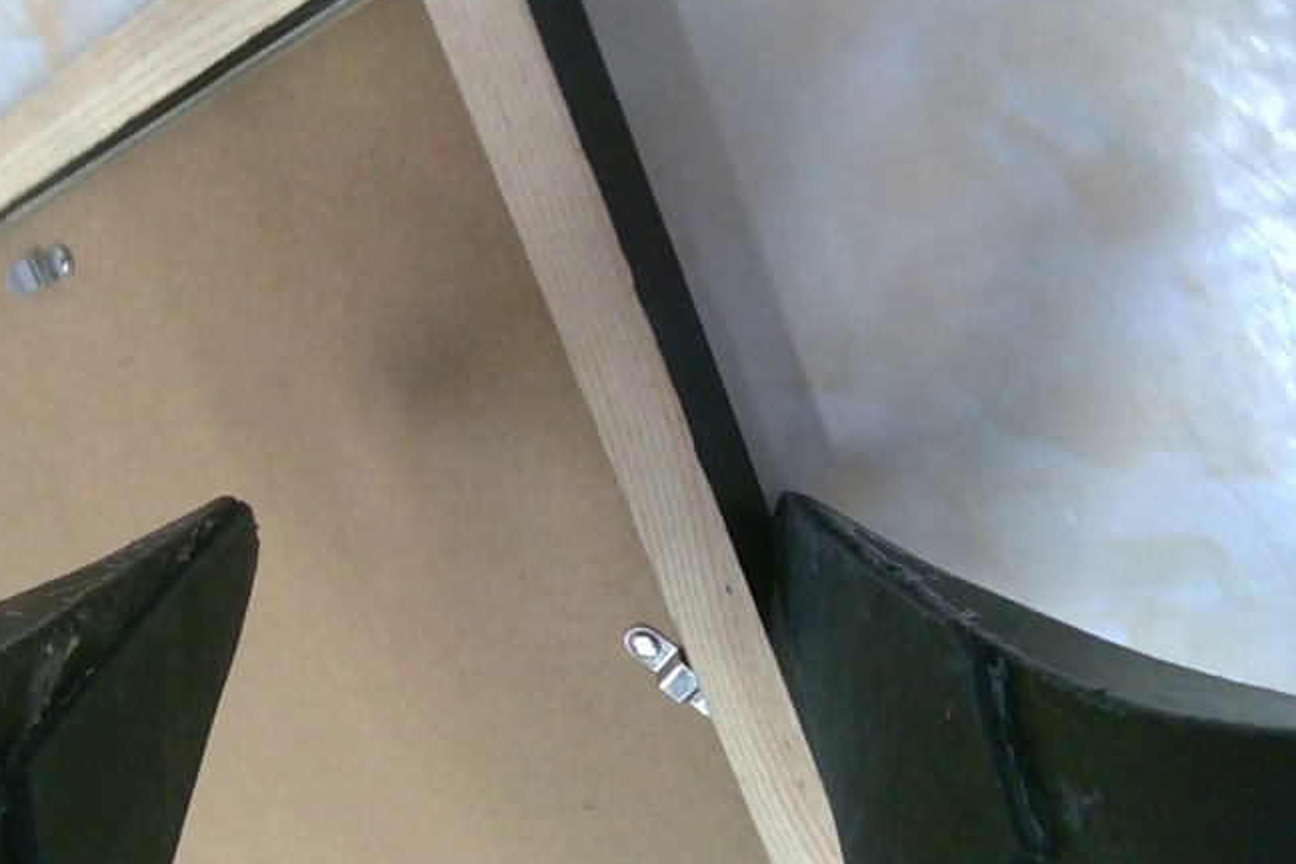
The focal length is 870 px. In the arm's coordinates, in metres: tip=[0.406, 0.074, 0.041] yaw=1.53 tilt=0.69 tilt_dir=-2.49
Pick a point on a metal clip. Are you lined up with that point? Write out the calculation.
Metal clip: pixel (649, 647)
Going straight down, the gripper lands at: (551, 477)
Gap right in the picture ≈ 0.021 m
Gap up in the picture ≈ -0.031 m
Picture right, in the arm's axes = (cos(yaw), sin(yaw)) = (cos(1.53), sin(1.53)) = (0.041, 0.999)
Picture up, in the arm's axes = (-sin(yaw), cos(yaw)) = (-0.999, 0.041)
Move = gap right × picture right + gap up × picture up = 0.021 × (0.041, 0.999) + (-0.031) × (-0.999, 0.041) = (0.032, 0.020) m
New position = tip + move = (0.406, 0.074) + (0.032, 0.020) = (0.438, 0.094) m
Length of the move = √(0.032² + 0.020²) = 0.038 m
Lined up (within 0.02 m)? 0.038 ≥ 0.02, so no
